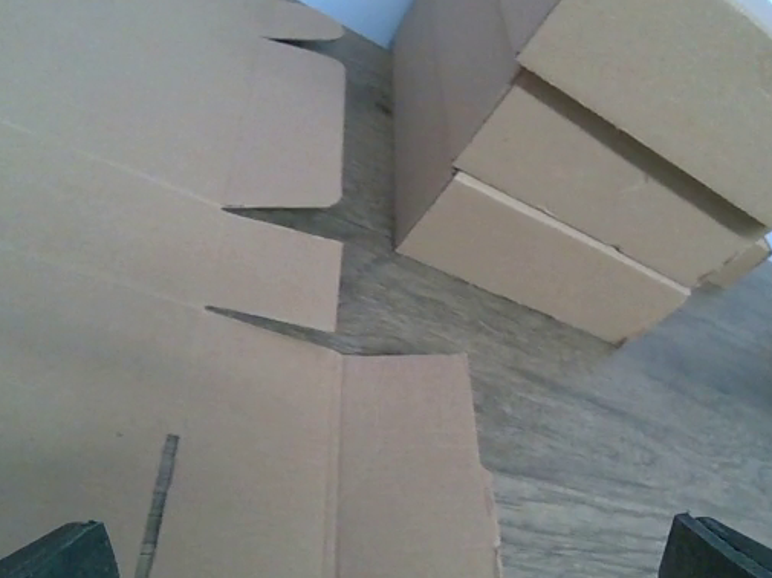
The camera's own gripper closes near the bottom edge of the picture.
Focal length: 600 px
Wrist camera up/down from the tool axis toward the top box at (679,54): Up
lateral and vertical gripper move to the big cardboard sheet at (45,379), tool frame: 12 cm to the left, 3 cm down
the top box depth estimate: 24 cm
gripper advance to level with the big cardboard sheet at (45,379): 11 cm
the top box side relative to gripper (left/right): Right
